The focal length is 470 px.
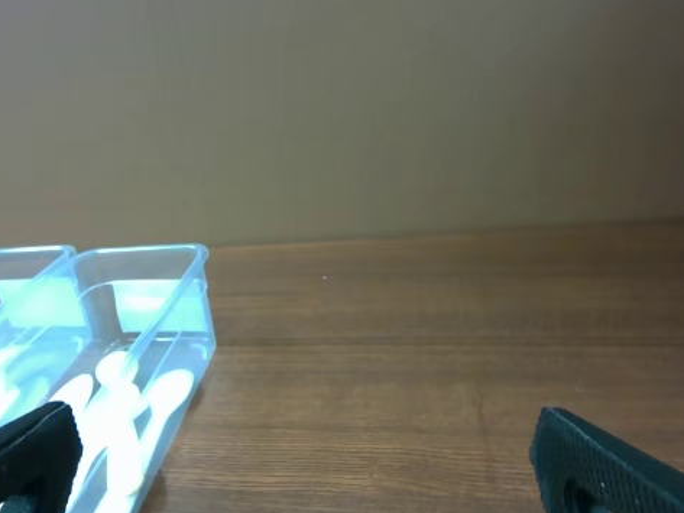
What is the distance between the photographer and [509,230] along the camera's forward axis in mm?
617

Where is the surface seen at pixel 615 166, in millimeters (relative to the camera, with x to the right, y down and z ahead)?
(323, -106, 578)

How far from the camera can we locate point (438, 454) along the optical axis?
1.026 feet

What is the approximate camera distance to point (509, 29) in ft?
1.680

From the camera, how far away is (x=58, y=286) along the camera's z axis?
39.5 centimetres

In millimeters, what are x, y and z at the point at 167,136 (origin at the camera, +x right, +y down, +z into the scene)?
(-224, -153, 583)

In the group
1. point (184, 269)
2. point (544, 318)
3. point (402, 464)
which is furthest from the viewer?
point (544, 318)

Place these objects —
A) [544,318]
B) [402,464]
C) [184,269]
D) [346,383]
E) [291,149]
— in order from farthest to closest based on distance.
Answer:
[291,149]
[544,318]
[184,269]
[346,383]
[402,464]

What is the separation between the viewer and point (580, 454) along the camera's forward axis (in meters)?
0.083

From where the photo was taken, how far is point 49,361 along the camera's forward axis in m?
0.429

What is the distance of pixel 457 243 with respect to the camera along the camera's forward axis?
1.953ft

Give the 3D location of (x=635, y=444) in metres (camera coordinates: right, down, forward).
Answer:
(0.187, 0.120, 0.312)

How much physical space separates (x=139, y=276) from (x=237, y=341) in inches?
4.33

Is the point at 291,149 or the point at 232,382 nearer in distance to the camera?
the point at 232,382

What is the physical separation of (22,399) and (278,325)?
0.233m

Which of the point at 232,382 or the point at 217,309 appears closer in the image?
the point at 232,382

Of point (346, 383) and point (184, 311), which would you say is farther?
point (184, 311)

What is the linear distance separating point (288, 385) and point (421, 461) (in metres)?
0.124

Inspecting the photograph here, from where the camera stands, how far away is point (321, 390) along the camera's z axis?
374 mm

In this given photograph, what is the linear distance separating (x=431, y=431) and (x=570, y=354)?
144 millimetres

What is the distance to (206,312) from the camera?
0.425 meters

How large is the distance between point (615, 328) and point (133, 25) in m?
0.587

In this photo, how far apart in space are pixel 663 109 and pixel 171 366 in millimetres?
588
